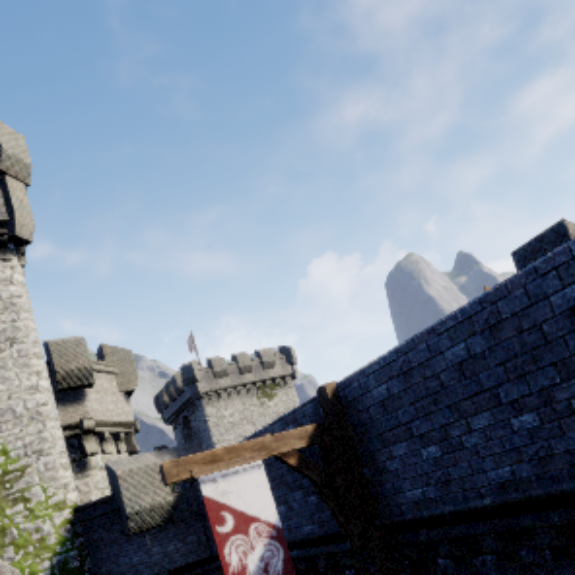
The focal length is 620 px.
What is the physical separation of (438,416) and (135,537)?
39.3ft

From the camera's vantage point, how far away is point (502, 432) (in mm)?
7749

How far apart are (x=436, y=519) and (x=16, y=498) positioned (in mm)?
13351

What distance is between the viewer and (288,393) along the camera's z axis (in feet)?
195

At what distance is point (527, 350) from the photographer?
7.35 meters

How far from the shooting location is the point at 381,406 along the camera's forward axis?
32.4 feet

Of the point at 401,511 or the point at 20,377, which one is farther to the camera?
the point at 20,377

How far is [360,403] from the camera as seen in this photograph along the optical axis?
1037cm

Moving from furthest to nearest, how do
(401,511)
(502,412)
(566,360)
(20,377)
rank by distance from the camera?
1. (20,377)
2. (401,511)
3. (502,412)
4. (566,360)

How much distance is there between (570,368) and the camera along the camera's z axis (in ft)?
22.5

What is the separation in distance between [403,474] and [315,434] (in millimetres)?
1702

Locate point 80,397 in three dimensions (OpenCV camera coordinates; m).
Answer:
(-7.93, 4.34, 23.57)

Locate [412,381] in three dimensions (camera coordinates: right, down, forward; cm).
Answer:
(188, 146, 917)

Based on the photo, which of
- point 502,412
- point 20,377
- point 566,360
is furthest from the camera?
point 20,377

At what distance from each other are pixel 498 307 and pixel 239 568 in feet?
17.0

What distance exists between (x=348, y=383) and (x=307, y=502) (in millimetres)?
3185

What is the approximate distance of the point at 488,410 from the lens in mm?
7927

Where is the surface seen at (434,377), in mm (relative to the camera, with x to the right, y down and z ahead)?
(2105, 1340, 8771)

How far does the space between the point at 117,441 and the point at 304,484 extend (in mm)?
14865

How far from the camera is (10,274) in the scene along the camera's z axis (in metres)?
20.3

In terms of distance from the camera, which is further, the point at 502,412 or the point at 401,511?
the point at 401,511

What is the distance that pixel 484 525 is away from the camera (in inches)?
322

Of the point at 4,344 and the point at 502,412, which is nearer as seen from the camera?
the point at 502,412
